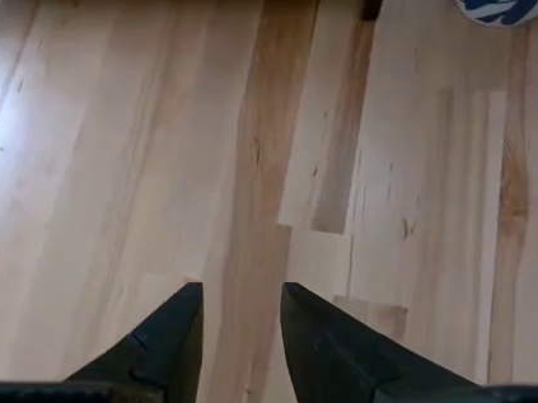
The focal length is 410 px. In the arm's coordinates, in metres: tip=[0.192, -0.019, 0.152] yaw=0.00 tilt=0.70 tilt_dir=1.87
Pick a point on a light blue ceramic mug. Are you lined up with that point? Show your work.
Light blue ceramic mug: at (505, 15)
Where the gripper would land if it went straight down: (290, 338)
Gap right in the picture ~ 0.157 m
Gap up in the picture ~ 0.204 m
Picture right, in the arm's axes = (cos(yaw), sin(yaw)) = (cos(0.00), sin(0.00)) = (1.000, 0.000)
Picture up, in the arm's axes = (-sin(yaw), cos(yaw)) = (0.000, 1.000)
Move = gap right * picture right + gap up * picture up = 0.157 * (1.000, 0.000) + 0.204 * (0.000, 1.000) = (0.157, 0.204) m
New position = tip + move = (0.192, -0.019) + (0.157, 0.204) = (0.349, 0.185) m
Distance to move = sqrt(0.157**2 + 0.204**2) = 0.257 m
Lined up (within 0.02 m)? 0.257 >= 0.02, so no
